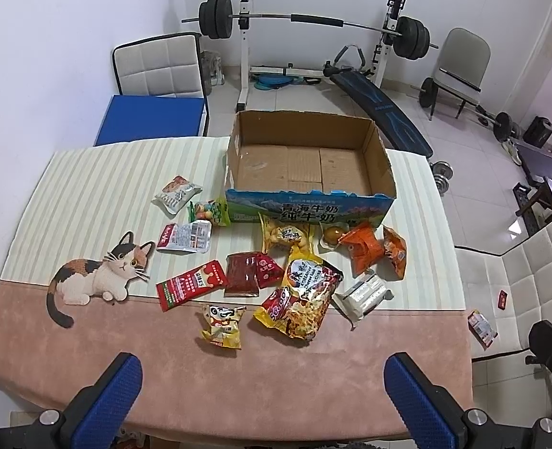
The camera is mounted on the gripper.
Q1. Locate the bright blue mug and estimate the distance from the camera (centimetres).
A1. no bright blue mug visible

Q2. Range to the red strip pack? Give it in centimetres. Number only.
A2. 52.3

Q3. Between the spot at (x=33, y=236) and the spot at (x=70, y=309), how far is it? Give it in centimetres. Number only.
A3. 27.5

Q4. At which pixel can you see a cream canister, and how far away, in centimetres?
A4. not visible

Q5. So is the big noodle bag further from the camera than 30 cm, would you say? Answer yes or no.
A5. yes

Q6. camera to the table @ (x=164, y=373) distance pls
Give it in centimetres. Number only.
A6. 43.9

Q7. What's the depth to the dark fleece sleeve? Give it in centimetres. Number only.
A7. not in this picture

Q8. 100 cm: is the white wrapped bar @ (x=364, y=295) farther than that from the camera? Answer yes or no.
A8. no

